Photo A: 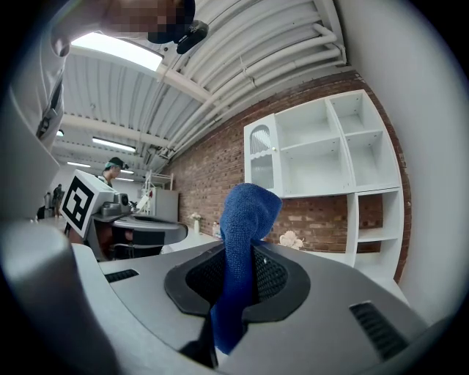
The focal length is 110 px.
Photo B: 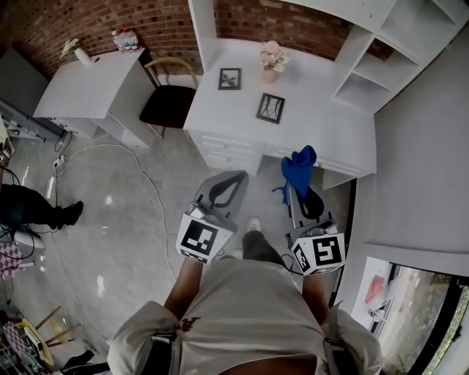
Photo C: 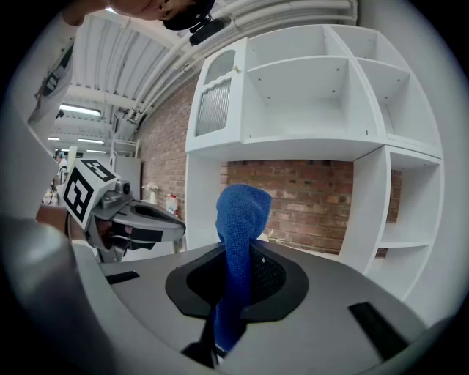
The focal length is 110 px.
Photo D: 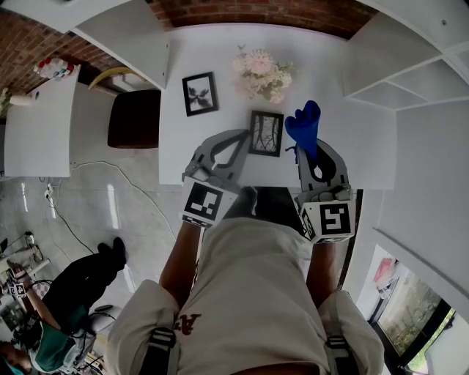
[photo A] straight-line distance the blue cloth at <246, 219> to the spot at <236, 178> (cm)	125
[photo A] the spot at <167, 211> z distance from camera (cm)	205
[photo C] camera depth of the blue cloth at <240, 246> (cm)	9
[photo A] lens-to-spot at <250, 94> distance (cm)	114
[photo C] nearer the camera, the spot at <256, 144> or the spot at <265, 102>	spot at <256, 144>
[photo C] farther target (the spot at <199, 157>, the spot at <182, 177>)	spot at <182, 177>
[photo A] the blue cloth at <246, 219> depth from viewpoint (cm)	10
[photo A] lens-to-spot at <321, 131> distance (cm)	72
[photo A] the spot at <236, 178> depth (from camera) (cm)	134
